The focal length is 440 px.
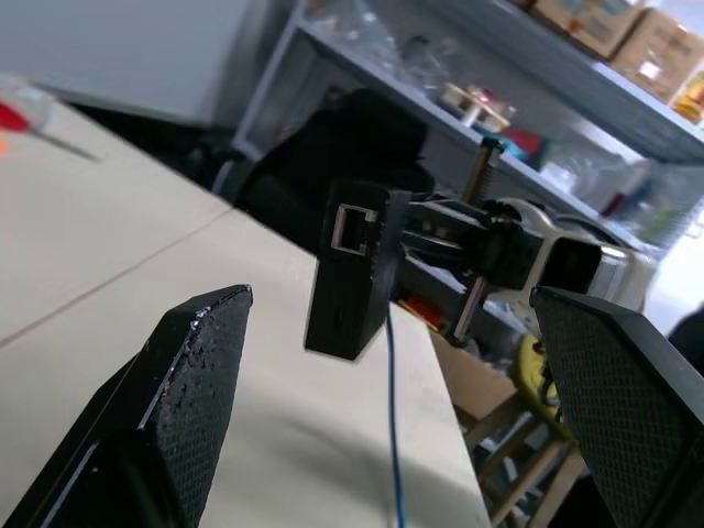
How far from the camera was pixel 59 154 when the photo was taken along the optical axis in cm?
52.0

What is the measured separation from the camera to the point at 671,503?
6.1 cm

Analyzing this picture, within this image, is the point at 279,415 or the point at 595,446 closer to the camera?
the point at 595,446

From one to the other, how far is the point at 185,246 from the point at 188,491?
461 millimetres

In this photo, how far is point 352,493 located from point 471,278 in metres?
0.182

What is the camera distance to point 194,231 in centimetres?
54.6

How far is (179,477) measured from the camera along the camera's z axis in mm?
65

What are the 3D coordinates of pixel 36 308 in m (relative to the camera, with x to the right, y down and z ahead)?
(-0.212, 0.029, 0.288)

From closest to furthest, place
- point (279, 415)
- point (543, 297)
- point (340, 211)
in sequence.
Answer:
point (543, 297), point (340, 211), point (279, 415)

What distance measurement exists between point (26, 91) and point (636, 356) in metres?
0.807

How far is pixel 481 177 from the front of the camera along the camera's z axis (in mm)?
257

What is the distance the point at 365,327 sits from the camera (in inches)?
6.00

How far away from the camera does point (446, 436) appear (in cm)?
46.6

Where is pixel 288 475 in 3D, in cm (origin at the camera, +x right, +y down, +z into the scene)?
(-4.2, 13.9, 28.5)

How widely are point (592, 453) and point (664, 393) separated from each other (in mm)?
22

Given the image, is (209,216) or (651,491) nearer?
(651,491)

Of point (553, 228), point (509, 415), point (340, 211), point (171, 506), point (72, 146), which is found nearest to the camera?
point (171, 506)

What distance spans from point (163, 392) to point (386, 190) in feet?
0.319

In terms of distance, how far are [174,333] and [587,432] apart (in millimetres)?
76

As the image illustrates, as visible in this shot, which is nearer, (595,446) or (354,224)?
(595,446)

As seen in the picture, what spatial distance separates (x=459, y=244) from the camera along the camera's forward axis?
0.723ft

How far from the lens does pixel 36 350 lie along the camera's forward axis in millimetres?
260

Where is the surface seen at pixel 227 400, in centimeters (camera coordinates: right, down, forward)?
(-2.5, 2.7, 8.7)
